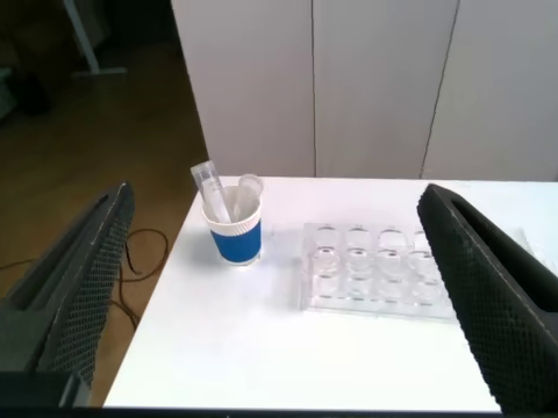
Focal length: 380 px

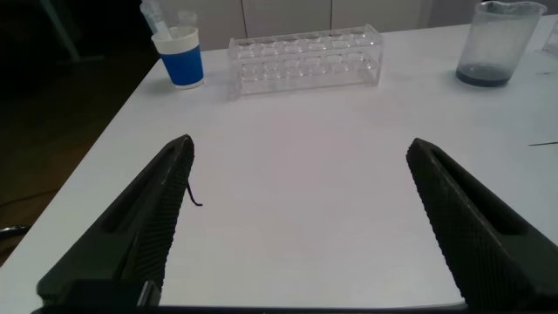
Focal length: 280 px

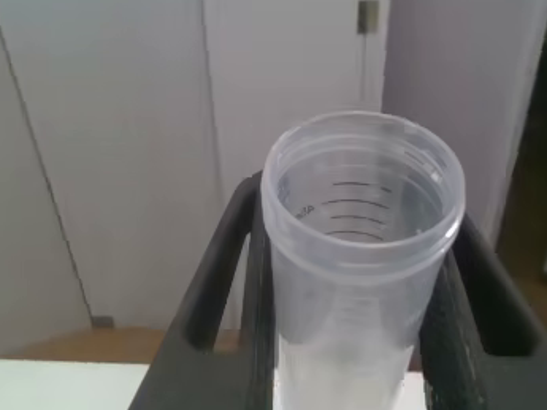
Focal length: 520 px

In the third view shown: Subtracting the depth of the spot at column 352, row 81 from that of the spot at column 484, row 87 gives 12 centimeters.
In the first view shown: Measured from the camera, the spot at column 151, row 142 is 222 centimeters away.
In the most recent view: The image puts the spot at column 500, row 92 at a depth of 84 centimeters.
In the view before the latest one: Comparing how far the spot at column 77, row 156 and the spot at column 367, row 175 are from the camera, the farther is the spot at column 77, row 156.
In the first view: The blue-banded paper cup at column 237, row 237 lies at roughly 47 centimeters from the camera.
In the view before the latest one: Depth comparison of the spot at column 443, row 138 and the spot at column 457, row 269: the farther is the spot at column 443, row 138.
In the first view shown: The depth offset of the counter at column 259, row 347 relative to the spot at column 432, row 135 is -90 centimeters.
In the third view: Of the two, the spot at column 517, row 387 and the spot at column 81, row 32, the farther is the spot at column 81, row 32.
